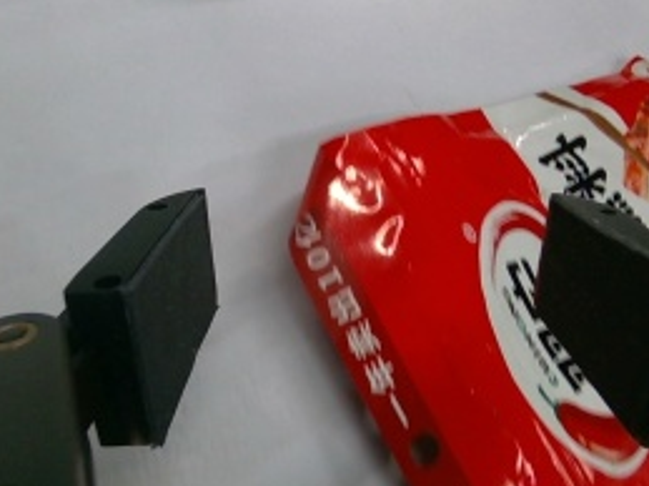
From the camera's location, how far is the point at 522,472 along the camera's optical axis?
0.131 m

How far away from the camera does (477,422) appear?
132 mm

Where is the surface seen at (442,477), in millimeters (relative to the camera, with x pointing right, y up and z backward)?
(28, -55, -126)

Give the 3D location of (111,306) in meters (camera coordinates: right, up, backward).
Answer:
(-0.028, -0.008, -0.072)

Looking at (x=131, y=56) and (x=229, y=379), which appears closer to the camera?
(x=229, y=379)

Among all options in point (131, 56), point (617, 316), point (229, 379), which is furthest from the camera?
point (131, 56)

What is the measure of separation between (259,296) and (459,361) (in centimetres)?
5.4

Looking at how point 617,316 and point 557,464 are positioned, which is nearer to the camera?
point 617,316

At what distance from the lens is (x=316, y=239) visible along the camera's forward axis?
0.134 metres

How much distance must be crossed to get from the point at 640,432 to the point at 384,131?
101 millimetres

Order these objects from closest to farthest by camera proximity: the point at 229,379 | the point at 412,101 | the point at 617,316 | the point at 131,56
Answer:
the point at 617,316 < the point at 229,379 < the point at 131,56 < the point at 412,101

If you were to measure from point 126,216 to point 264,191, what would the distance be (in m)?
0.038

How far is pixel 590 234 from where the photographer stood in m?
0.092

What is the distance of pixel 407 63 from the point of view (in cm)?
19.8

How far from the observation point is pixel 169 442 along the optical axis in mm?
121

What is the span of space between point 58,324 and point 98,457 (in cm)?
5.5

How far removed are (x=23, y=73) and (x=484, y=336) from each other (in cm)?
13.9

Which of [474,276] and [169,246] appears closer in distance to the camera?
[169,246]

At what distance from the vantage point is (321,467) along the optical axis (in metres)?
0.132

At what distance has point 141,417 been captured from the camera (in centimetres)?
7.8

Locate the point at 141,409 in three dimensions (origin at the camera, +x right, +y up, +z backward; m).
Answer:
(-0.026, -0.024, -0.078)

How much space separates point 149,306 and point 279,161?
0.296 feet

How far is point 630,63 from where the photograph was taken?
0.244 meters
